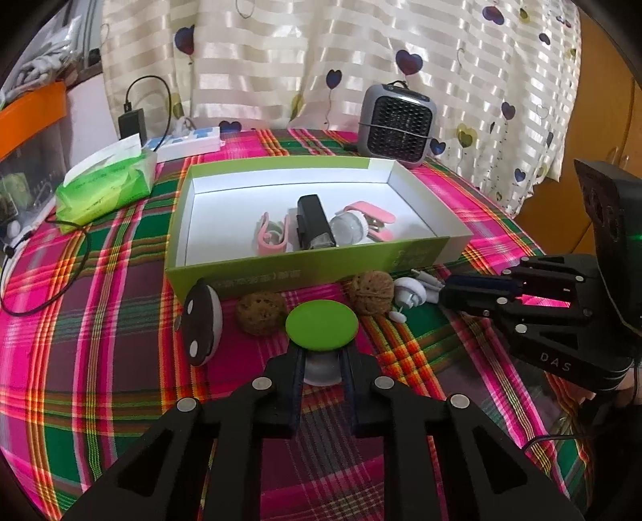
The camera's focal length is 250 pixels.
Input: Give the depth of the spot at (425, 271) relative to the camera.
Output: Approximately 19.8 centimeters
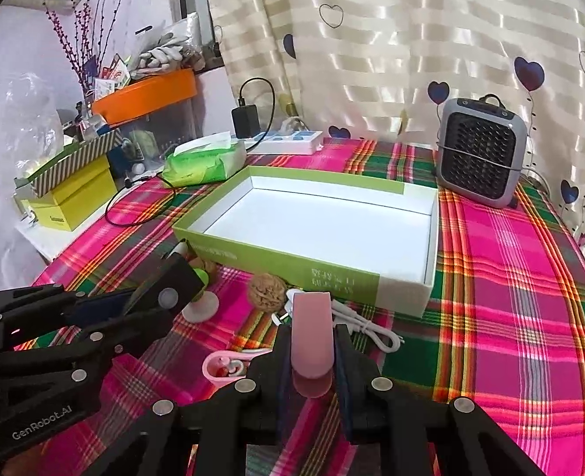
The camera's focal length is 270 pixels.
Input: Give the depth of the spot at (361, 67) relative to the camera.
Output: Approximately 42.0 centimeters
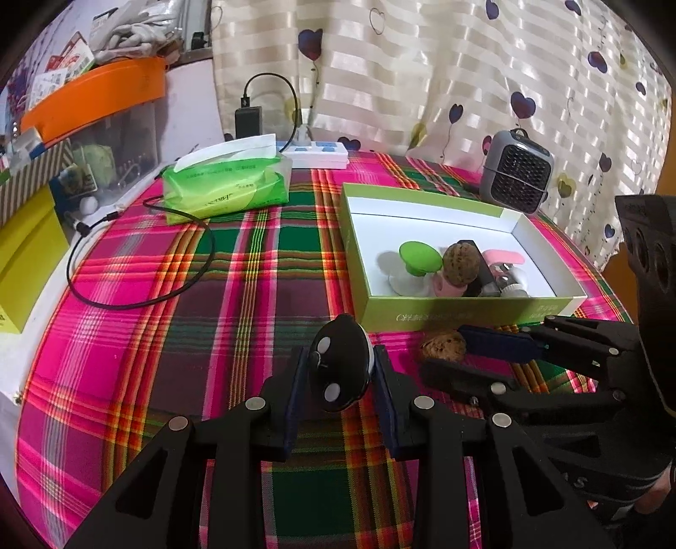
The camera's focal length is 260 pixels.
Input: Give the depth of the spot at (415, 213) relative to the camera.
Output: Approximately 26.7 centimeters
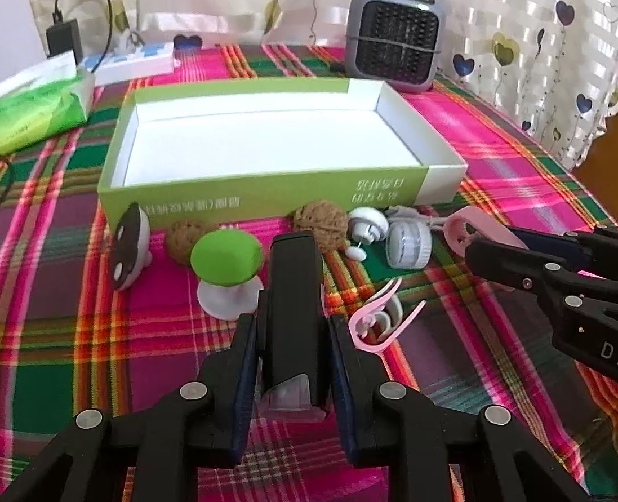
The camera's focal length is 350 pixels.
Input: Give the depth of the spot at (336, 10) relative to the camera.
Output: Approximately 46.3 centimeters
